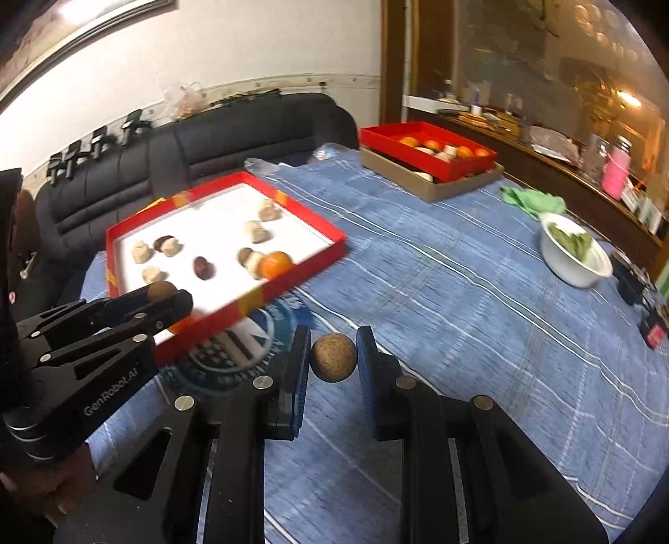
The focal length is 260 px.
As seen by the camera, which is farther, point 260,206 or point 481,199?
point 481,199

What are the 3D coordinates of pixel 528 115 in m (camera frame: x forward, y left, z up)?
(0.634, -0.735, 0.590)

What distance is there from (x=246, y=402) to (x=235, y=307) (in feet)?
0.543

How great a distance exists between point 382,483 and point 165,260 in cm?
32.9

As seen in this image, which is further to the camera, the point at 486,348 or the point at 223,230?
the point at 223,230

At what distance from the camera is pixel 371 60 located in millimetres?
1220

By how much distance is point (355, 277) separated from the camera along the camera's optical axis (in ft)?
0.905

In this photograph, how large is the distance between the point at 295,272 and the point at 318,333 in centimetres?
6.8

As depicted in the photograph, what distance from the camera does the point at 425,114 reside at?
2.980ft

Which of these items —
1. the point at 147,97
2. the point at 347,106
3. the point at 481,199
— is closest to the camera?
the point at 481,199

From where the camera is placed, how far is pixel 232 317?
223 mm

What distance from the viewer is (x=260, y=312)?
0.781ft

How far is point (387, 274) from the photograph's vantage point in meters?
0.280

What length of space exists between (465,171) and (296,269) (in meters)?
0.378

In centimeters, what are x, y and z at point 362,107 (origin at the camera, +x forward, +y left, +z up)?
(139.2, -18.0, 103.5)

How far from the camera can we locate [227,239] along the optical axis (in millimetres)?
312

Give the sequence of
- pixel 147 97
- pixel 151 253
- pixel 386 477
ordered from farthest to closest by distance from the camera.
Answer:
pixel 147 97
pixel 151 253
pixel 386 477

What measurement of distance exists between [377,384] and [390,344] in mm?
140

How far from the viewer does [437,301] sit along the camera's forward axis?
0.249 metres

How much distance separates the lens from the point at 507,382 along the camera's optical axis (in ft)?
0.575

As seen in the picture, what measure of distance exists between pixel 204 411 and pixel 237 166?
1203mm

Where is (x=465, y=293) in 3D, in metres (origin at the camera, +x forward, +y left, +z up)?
(0.255, -0.142, -0.023)

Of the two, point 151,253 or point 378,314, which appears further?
point 151,253
